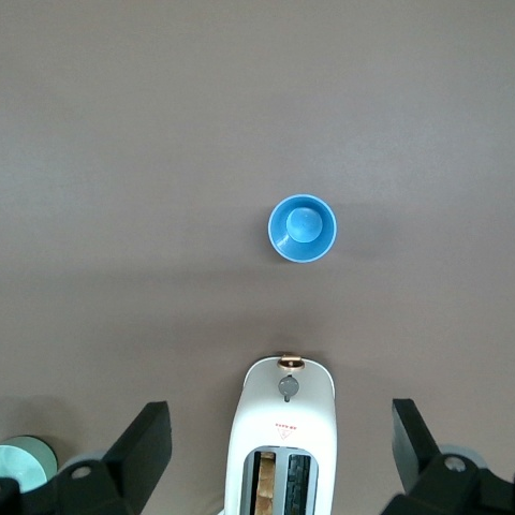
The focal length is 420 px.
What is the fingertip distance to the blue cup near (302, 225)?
Approximately 17.1 inches.
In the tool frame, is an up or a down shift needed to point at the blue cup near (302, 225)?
Up.
